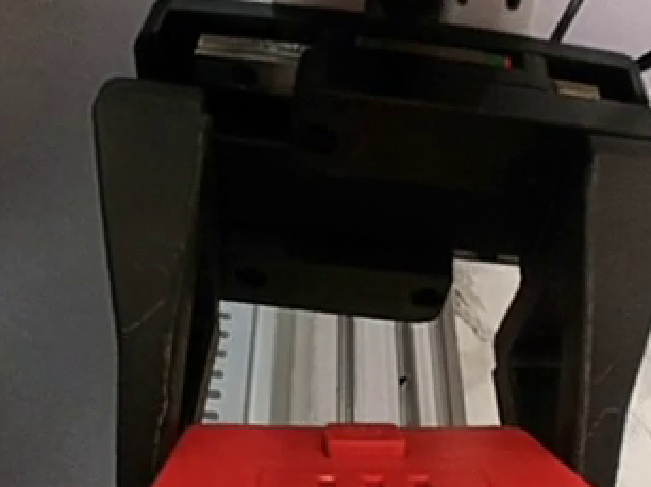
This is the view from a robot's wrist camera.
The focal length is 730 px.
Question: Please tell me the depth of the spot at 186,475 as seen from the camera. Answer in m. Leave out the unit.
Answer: 0.09

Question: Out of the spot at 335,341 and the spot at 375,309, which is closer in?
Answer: spot at 375,309

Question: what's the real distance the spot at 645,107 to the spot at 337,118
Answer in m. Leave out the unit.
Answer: 0.06

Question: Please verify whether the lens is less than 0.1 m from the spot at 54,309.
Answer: no

